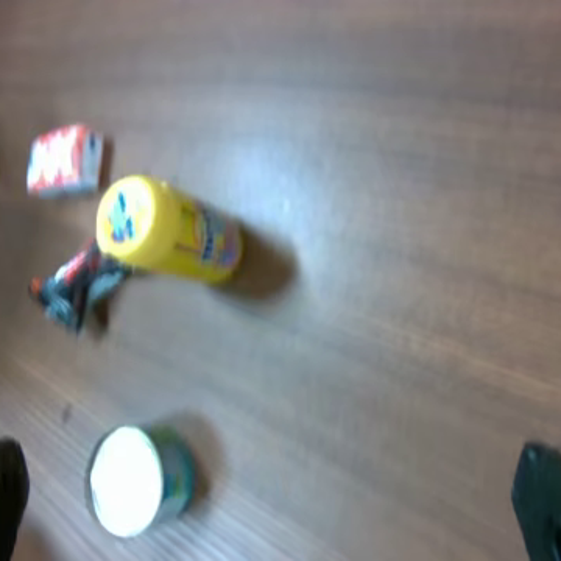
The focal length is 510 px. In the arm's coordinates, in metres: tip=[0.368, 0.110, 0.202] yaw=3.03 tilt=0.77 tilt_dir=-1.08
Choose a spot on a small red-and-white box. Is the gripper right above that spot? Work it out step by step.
Small red-and-white box: pixel (66, 153)
Where the gripper would land: (461, 404)
Error right in the picture ~ -0.321 m
Error up in the picture ~ 0.211 m
Picture right, in the arm's axes = (cos(yaw), sin(yaw)) = (cos(3.03), sin(3.03)) = (-0.994, 0.111)
Picture up, in the arm's axes = (-sin(yaw), cos(yaw)) = (-0.111, -0.994)
Move = error right * picture right + error up * picture up = -0.321 * (-0.994, 0.111) + 0.211 * (-0.111, -0.994) = (0.296, -0.245) m
Target = tip + move = (0.368, 0.110) + (0.296, -0.245) = (0.664, -0.135) m
Length of the move = sqrt(0.296**2 + (-0.245)**2) = 0.384 m
Lined up (within 0.02 m)? 0.384 >= 0.02, so no
